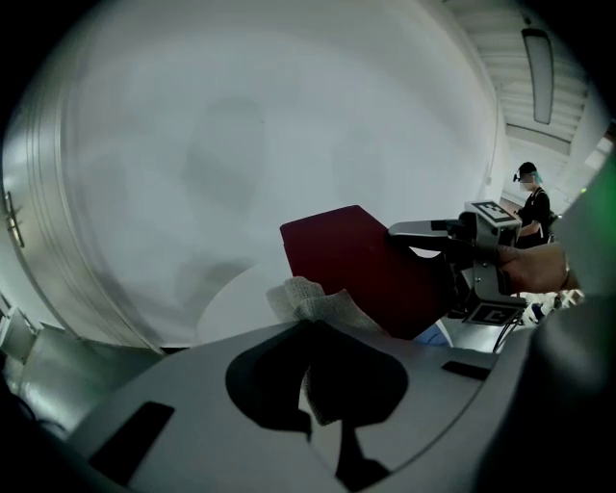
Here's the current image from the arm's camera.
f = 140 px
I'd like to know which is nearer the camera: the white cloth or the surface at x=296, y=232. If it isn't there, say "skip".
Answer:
the white cloth
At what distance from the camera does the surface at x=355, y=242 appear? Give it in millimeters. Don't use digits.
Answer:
one hundred ninety-four millimetres
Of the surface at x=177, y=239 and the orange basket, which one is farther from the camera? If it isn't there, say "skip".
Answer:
skip
